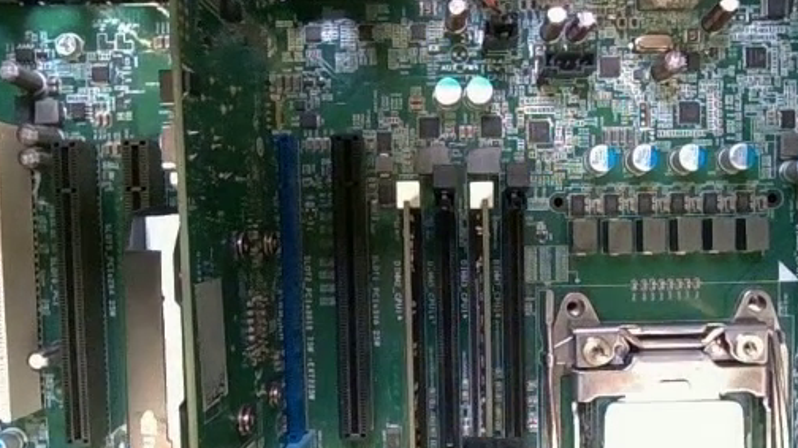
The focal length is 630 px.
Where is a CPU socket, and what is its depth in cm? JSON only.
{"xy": [668, 417], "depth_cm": 18.7}
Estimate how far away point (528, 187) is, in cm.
17.3
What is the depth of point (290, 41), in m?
0.188
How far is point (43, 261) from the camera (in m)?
0.187
